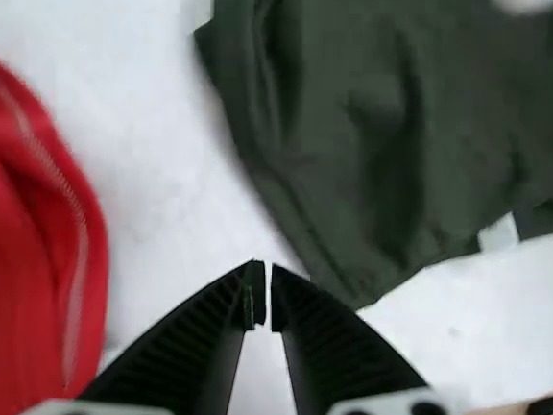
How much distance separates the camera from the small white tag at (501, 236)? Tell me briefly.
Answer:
It's 21.4 centimetres away.
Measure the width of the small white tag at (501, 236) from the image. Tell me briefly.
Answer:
roughly 1.3 centimetres
